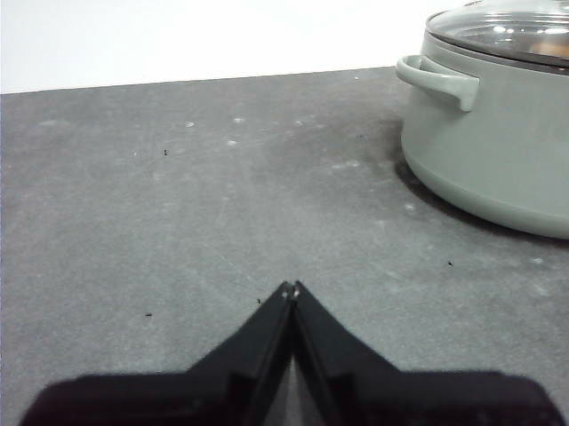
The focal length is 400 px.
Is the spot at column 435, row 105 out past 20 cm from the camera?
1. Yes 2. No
1.
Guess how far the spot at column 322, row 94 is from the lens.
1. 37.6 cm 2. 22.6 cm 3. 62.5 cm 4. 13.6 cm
3.
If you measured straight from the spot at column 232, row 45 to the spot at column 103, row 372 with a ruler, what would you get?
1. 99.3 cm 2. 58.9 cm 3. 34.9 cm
2.
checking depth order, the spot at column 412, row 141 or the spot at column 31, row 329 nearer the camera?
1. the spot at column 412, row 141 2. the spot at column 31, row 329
2.
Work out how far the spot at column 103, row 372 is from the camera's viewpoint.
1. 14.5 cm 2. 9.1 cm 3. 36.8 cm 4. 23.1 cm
4.
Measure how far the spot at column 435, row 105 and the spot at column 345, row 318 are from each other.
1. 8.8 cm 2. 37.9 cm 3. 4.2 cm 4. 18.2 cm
4.
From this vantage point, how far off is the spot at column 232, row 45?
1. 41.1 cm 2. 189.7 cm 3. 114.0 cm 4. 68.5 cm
4.
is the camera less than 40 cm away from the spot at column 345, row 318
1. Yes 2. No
1.
